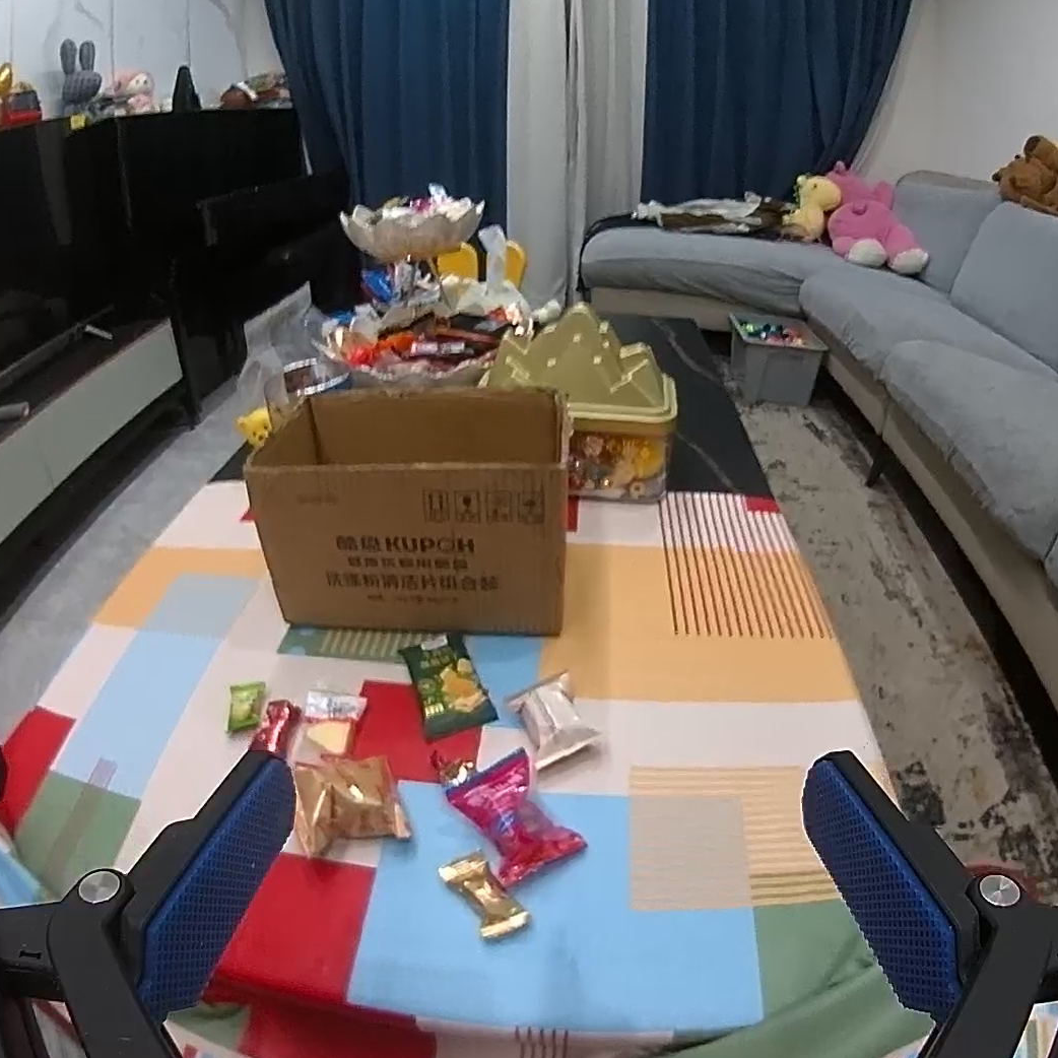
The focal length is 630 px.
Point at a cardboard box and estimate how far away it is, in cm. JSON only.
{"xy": [396, 508], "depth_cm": 42.1}
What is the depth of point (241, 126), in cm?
184.3
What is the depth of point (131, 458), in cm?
163.7
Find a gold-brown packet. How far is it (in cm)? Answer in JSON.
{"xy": [469, 874], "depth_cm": 33.1}
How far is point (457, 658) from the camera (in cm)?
46.3
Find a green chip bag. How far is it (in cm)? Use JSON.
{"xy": [452, 696], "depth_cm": 43.8}
